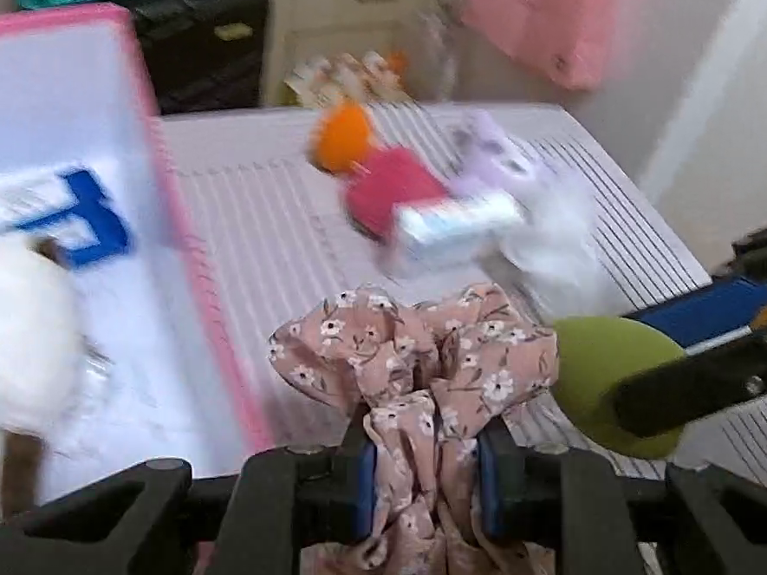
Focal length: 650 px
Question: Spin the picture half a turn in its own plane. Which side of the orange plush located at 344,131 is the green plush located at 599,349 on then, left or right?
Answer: left

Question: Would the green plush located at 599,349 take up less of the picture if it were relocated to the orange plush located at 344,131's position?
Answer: yes

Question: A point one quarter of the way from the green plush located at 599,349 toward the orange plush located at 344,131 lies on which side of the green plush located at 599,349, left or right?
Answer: left

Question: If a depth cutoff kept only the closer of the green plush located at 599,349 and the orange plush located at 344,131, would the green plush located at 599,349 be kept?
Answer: yes

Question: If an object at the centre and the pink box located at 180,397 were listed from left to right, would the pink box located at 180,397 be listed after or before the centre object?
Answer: before

